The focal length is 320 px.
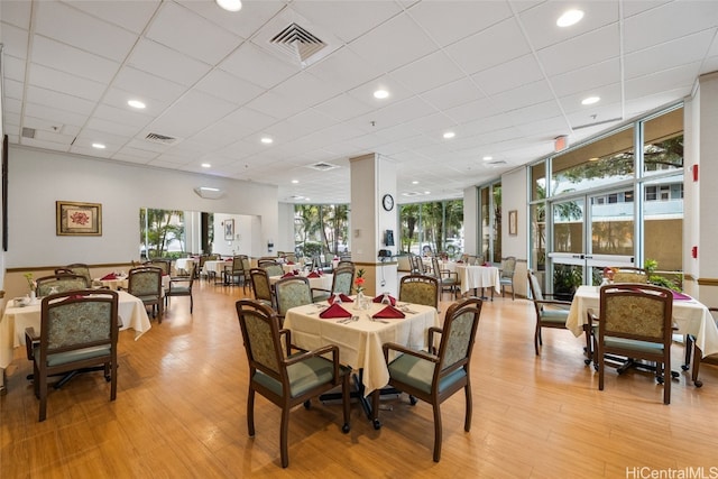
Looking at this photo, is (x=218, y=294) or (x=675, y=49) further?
(x=218, y=294)

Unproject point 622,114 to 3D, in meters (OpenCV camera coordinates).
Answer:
(3.79, -1.79, 4.60)

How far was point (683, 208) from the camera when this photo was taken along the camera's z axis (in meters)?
4.07

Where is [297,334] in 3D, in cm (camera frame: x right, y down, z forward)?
(-55, 86, 287)

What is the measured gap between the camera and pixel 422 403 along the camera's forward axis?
2754mm

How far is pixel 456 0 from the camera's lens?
2.35 meters

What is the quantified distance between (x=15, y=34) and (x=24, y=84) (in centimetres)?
120

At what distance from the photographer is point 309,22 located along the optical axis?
2588mm

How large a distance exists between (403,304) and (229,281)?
27.8ft

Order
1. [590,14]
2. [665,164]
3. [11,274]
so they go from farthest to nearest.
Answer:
1. [11,274]
2. [665,164]
3. [590,14]

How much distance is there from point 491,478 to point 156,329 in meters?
5.05

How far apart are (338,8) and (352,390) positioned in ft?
10.2

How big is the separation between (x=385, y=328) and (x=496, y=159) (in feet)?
20.0

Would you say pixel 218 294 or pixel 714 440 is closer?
pixel 714 440

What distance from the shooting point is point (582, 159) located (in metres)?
6.19

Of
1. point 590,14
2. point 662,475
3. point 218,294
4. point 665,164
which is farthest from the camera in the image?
point 218,294

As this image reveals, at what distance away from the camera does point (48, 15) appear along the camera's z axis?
2.45m

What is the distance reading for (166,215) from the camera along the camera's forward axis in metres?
13.0

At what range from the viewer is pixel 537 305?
3.90m

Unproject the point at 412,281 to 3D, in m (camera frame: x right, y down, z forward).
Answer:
(0.60, 0.47, 3.62)

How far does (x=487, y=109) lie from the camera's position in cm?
436

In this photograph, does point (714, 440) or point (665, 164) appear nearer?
point (714, 440)

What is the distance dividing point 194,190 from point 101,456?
7188 mm
